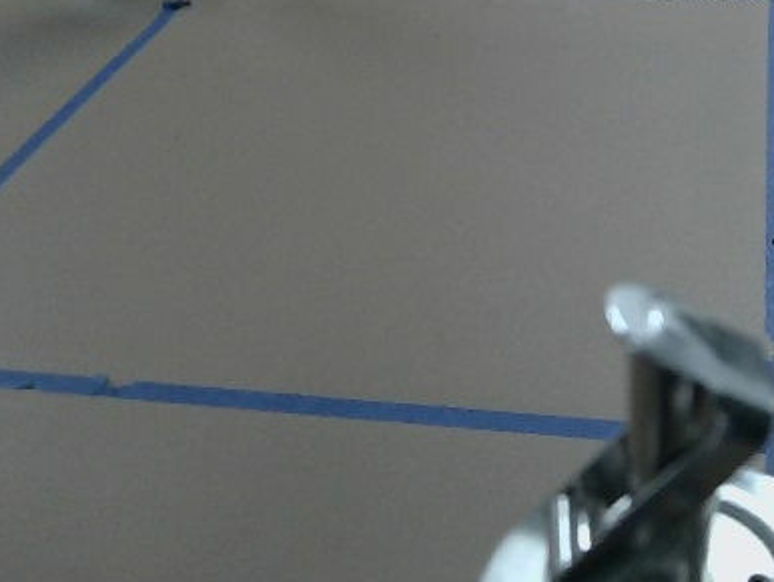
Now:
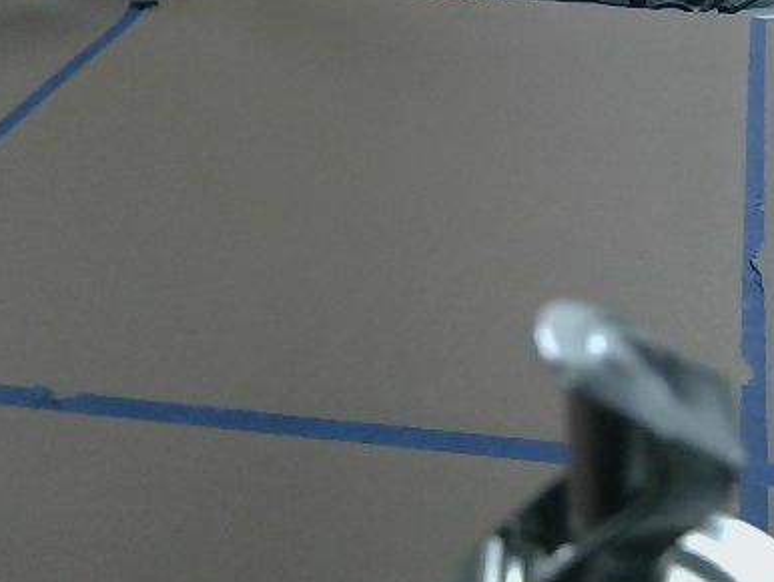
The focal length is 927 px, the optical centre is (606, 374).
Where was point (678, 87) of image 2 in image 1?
[698, 72]
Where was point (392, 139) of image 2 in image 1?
[421, 130]
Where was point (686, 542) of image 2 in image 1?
[725, 493]
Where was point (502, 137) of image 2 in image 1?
[527, 126]
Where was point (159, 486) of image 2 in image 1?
[216, 466]
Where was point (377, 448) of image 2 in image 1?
[419, 427]
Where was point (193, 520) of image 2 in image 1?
[249, 497]
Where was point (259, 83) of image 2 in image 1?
[291, 79]
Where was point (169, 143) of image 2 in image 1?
[208, 140]
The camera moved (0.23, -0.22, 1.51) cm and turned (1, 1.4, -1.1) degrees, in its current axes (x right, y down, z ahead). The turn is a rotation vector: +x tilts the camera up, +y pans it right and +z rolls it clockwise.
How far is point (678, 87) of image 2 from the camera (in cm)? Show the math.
Match in image 1: (698, 72)
Lens distortion: small
With the camera's turn undone = (698, 72) rotated by (-1, -1.4, 1.1) degrees = (680, 92)
Disparity in y = 92 - 87 = 5 px, too small to triangulate
Depth ~ 54.9 cm
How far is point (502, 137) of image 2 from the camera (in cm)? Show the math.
Match in image 1: (527, 126)
Lens distortion: small
With the camera's turn undone = (527, 126) rotated by (-1, -1.4, 1.1) degrees = (509, 141)
Disparity in x = 509 - 502 = 7 px, too small to triangulate
Depth ~ 50.0 cm
